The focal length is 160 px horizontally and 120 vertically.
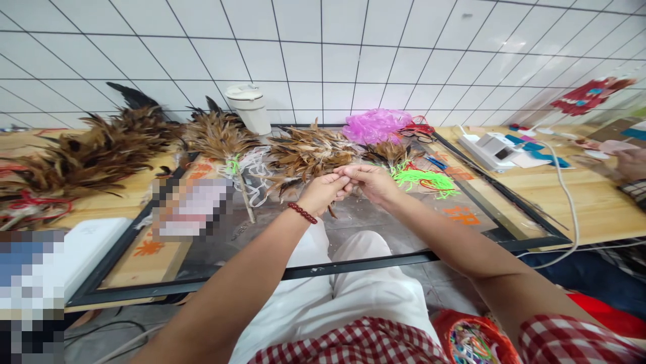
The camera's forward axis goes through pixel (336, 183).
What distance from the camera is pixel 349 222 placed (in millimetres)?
1055

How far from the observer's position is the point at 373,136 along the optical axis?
473 mm

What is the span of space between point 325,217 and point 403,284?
682 mm

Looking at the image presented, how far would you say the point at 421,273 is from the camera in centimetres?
90.5

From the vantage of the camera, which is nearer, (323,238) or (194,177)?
(194,177)

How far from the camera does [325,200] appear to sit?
25.6 centimetres

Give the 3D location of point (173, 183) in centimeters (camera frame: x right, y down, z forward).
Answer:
(-35.4, -0.1, 34.6)

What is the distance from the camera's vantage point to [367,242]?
0.553 m

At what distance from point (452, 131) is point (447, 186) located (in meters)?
0.446

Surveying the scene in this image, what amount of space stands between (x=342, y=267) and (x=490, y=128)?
92.1cm

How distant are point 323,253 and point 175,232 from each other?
343 mm

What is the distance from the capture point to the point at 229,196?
36.8cm

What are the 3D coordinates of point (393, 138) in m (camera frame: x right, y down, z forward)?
(0.168, -0.177, 0.470)

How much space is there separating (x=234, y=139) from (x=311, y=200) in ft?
1.070

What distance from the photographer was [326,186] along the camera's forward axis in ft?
0.865

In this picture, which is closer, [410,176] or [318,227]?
[410,176]

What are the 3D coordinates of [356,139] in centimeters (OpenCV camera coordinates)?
(6.5, -18.9, 52.1)

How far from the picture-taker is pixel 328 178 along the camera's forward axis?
0.944ft

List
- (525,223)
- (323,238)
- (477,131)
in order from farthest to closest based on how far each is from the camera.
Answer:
(477,131)
(323,238)
(525,223)

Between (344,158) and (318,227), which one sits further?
(318,227)

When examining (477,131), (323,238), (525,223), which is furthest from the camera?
(477,131)

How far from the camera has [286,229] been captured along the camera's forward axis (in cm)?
22.7

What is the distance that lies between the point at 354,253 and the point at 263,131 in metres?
0.583
